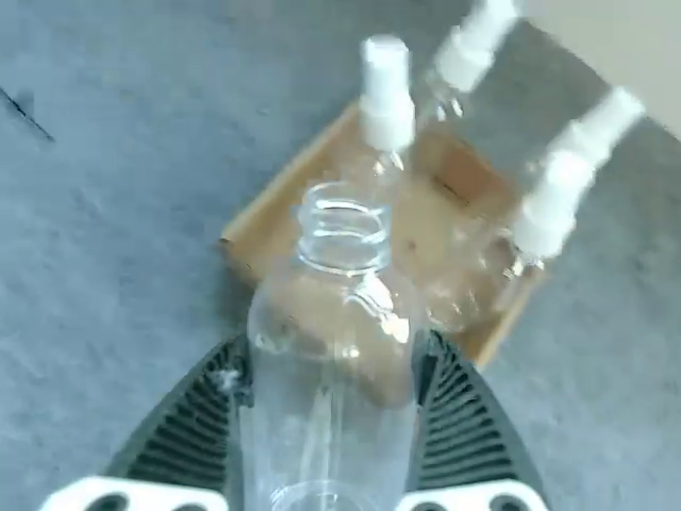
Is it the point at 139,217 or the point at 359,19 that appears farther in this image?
the point at 359,19

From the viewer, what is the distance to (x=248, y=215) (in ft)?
0.859

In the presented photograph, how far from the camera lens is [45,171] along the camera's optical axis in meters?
0.292

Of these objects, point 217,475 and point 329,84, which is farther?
point 329,84

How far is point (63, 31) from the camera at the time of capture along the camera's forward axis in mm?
330

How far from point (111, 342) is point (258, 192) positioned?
0.409ft

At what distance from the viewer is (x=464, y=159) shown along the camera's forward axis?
31.8 centimetres

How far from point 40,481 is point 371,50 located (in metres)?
0.255

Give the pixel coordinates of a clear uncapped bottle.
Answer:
(341, 309)

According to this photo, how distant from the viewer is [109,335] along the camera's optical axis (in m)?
0.266

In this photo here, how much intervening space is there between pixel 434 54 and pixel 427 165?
0.483ft

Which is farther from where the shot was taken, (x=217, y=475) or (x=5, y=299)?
(x=5, y=299)

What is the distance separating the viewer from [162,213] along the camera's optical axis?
29.7 cm

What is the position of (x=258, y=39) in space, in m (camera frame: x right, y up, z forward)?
(-0.071, 0.162, 0.360)

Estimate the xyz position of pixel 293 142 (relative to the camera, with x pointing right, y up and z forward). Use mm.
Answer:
(-42, 79, 334)

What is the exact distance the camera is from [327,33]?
0.375 m

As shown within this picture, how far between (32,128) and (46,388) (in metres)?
0.162

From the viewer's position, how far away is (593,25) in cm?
39.4
